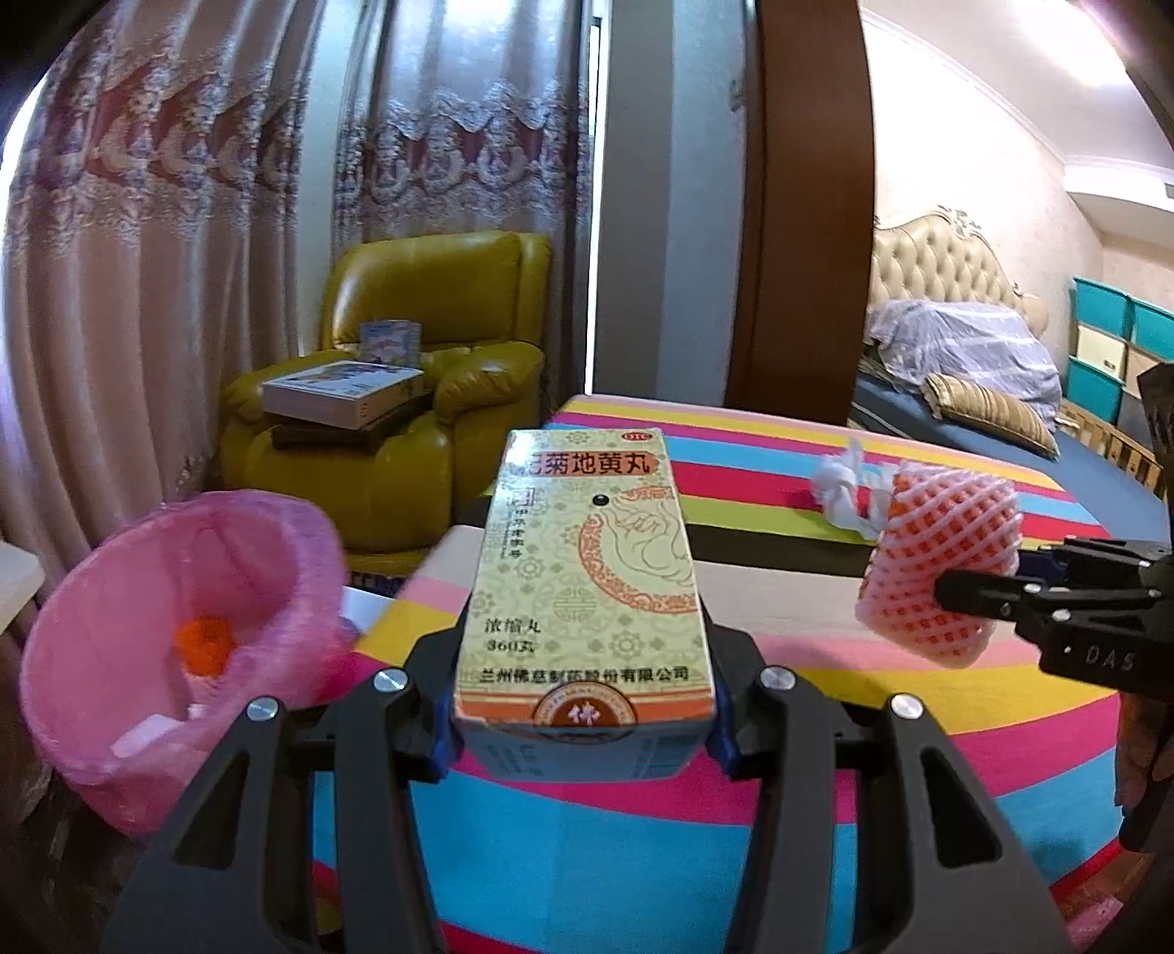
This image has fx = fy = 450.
<question>Ignore everything else; how wide is the yellow medicine box at (588, 580), in centimetres?</question>
<answer>Around 5.1 cm.</answer>
<question>Which of the yellow medicine box at (588, 580) and the striped table at (661, 845) is at the greater distance from the camera?</question>
<answer>The striped table.</answer>
<question>What is the distance between the yellow medicine box at (588, 580) and the yellow armchair at (487, 379), measured point to point, in centimetres?</question>
<answer>Around 92.8 cm.</answer>
